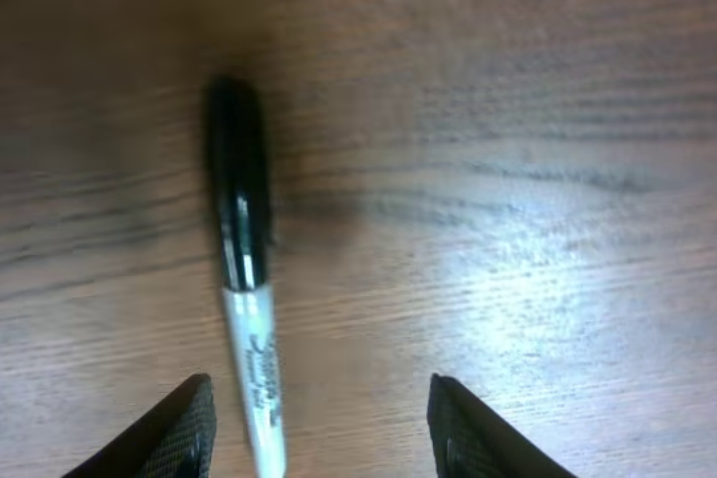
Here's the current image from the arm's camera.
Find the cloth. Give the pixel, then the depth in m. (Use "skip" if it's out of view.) skip
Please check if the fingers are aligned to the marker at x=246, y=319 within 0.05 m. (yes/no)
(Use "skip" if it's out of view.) Yes.
